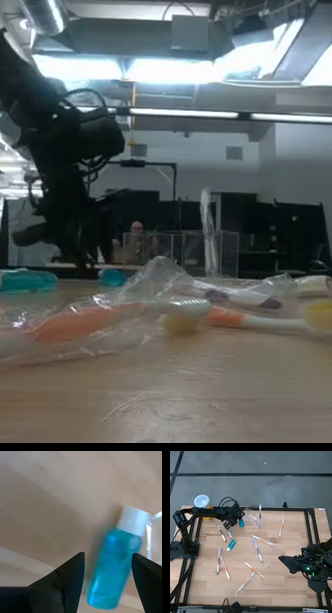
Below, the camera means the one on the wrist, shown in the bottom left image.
**Up or down, and how much, to bring the fingers in line with the blue bottle at column 115, row 565 in the wrist camera picture?**
Down 7 mm

**Tell me the sideways offset of the blue bottle at column 115, row 565 relative to the end effector.**
Right 6 mm

